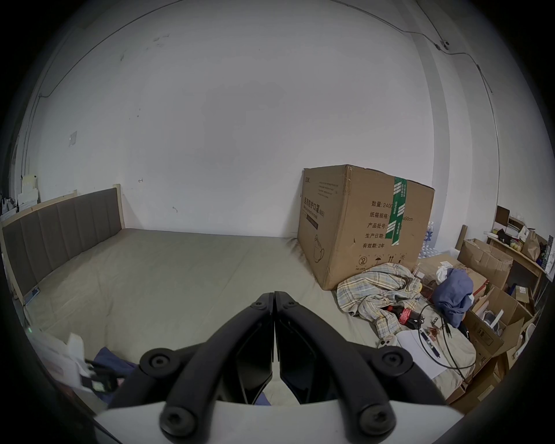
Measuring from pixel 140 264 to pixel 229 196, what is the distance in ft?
2.31

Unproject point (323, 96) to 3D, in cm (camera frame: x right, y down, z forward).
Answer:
(33.2, -90.7, 92.2)

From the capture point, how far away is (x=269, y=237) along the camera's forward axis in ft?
3.76

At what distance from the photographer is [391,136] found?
3.400ft

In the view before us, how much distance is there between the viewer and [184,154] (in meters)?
0.97

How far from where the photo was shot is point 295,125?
3.225 ft

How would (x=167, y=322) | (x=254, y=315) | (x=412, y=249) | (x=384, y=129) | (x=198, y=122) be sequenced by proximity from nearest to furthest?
1. (x=254, y=315)
2. (x=167, y=322)
3. (x=412, y=249)
4. (x=198, y=122)
5. (x=384, y=129)

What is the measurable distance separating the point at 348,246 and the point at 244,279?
0.44m

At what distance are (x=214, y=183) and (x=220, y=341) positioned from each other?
1120mm

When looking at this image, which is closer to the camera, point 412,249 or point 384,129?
point 412,249

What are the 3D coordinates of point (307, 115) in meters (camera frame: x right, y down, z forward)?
(0.206, -0.736, 0.965)

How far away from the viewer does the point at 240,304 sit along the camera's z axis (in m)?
0.51

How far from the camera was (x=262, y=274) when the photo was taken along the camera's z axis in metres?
0.71

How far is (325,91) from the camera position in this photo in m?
0.91

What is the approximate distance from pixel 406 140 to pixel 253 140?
1322 mm

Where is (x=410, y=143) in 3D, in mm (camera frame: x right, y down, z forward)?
(1214, -719, 1061)

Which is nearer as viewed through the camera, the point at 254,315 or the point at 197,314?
the point at 254,315

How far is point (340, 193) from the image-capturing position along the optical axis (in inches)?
21.32

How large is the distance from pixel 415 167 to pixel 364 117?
71.1 centimetres

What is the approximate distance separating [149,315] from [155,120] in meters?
1.28

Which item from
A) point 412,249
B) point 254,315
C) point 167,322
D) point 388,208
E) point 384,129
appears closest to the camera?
point 254,315

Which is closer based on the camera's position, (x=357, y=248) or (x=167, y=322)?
(x=167, y=322)

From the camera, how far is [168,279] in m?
0.57
